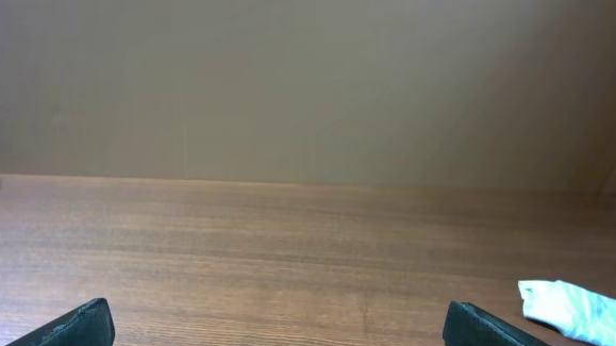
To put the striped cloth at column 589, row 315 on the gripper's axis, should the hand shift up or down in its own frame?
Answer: down
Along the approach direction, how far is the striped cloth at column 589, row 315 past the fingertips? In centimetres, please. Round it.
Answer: 18
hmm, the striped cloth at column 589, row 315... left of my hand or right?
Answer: right
